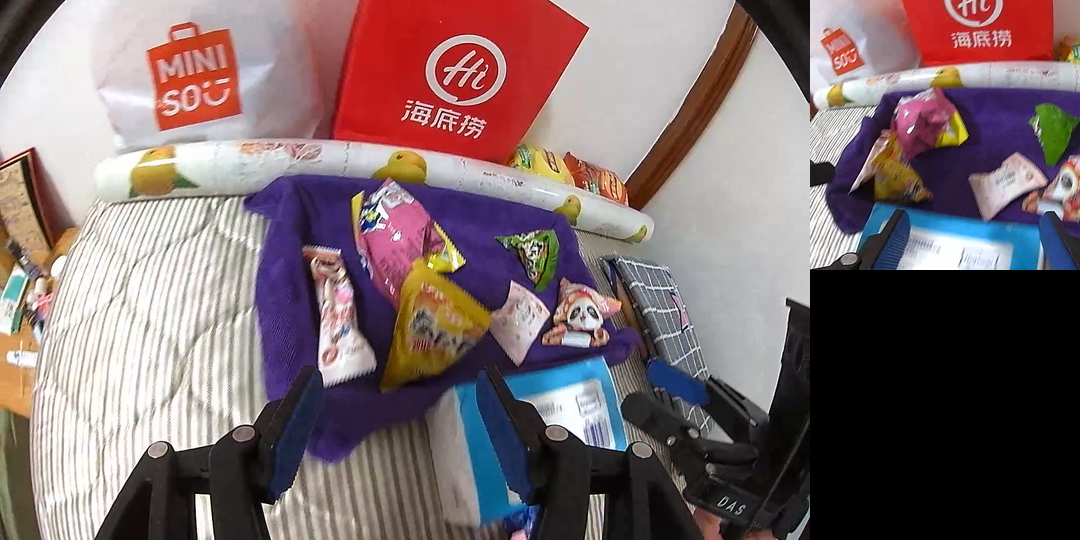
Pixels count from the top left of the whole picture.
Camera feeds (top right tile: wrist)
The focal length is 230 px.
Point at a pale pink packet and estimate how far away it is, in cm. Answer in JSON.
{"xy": [1005, 184], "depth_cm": 23.5}
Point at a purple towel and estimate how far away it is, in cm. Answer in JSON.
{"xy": [996, 125], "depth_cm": 31.9}
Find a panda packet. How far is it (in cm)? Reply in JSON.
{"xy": [1074, 190], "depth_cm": 18.2}
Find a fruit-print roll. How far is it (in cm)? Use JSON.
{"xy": [1026, 80], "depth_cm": 30.4}
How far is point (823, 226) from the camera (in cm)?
25.7
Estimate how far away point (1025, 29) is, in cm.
29.3
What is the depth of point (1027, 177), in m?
0.24
